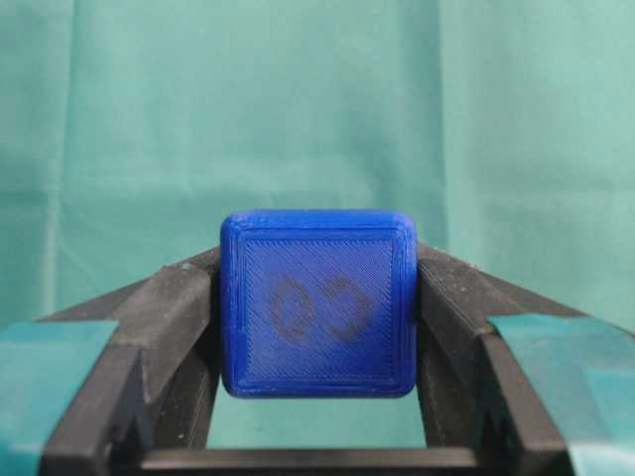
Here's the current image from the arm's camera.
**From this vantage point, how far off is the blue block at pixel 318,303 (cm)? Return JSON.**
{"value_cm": 13.6}

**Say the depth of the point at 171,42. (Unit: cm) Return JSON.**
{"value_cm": 41.8}

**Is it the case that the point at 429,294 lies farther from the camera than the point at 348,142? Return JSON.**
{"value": false}

